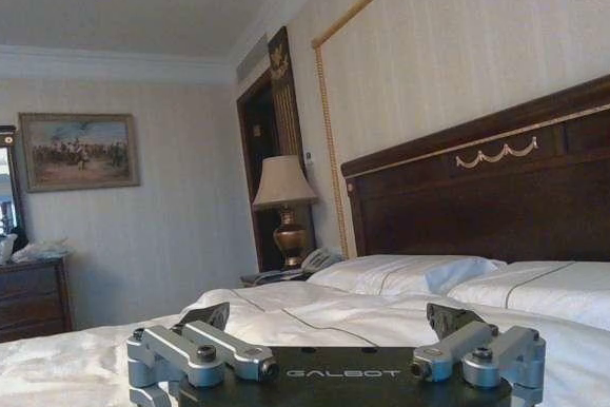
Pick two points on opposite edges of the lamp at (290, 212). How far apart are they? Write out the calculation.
Physical size ≈ 58.5 cm
Opposite edges: (265, 160), (304, 242)
Apparent size = sqrt((304 - 265)^2 + (242 - 160)^2) = 91 px
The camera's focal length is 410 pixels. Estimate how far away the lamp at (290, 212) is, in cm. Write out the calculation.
Distance from the camera = focal length * physical size / apparent size = 410 * 58.5 / 91 = 263.6 cm
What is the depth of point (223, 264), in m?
3.816
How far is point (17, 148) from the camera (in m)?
3.117
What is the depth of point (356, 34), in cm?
221.2
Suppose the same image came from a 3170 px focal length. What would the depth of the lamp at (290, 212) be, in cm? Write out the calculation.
Distance from the camera = focal length * physical size / apparent size = 3170 * 58.5 / 91 = 2037.9 cm
